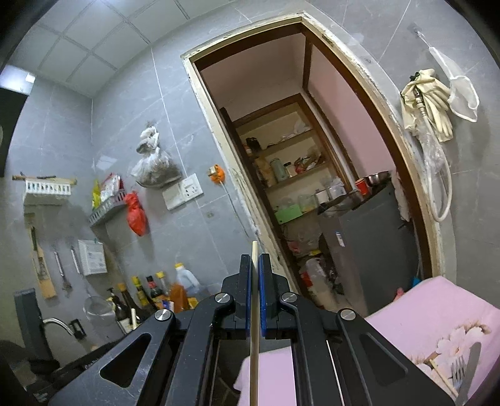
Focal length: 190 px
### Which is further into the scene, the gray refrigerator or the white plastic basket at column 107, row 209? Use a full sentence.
Between the gray refrigerator and the white plastic basket at column 107, row 209, the object deeper in the scene is the gray refrigerator.

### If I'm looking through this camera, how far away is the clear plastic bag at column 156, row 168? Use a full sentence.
The clear plastic bag at column 156, row 168 sits 64.1 centimetres from the camera.

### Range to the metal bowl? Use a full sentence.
Relative to the camera, the metal bowl sits at a depth of 103.1 centimetres.

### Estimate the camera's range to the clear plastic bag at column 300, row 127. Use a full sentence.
Seen from the camera, the clear plastic bag at column 300, row 127 lies at a depth of 187.1 centimetres.

